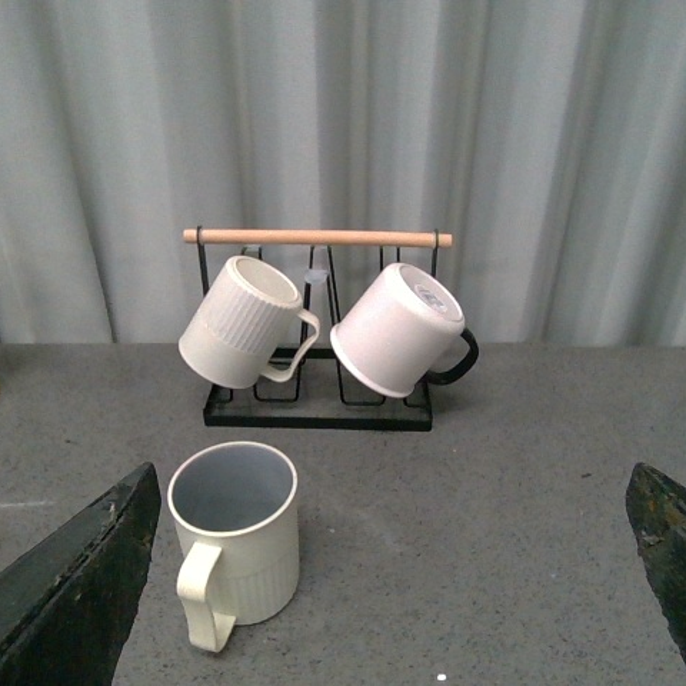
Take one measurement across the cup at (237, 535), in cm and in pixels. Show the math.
Actual size ≈ 12.1 cm
Edge pixels: (227, 443), (247, 625)
Size in pixels = sqrt((247 - 227)^2 + (625 - 443)^2) = 183 px
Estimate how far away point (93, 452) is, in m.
0.531
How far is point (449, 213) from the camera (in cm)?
65.8
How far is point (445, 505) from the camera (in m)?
0.476
